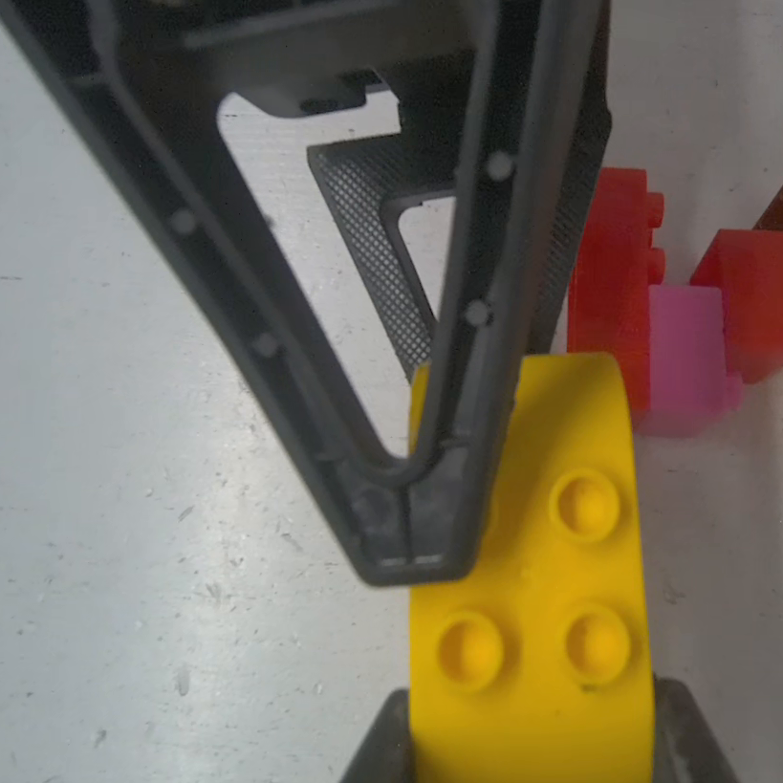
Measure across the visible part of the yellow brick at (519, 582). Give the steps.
Physical size ≈ 3.1 cm
Opposite edges: (412, 589), (642, 576)
Apparent size = √((642 - 412)² + (589 - 576)²) = 230 px
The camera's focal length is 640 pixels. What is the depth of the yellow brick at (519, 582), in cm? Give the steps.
Depth = focal length × physical size / apparent size = 640 × 3.1 / 230 = 8.6 cm
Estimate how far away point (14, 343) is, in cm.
19.5
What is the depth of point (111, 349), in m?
0.196
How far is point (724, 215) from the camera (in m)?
0.211
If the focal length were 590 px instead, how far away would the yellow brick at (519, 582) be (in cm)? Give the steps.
Depth = focal length × physical size / apparent size = 590 × 3.1 / 230 = 8.0 cm
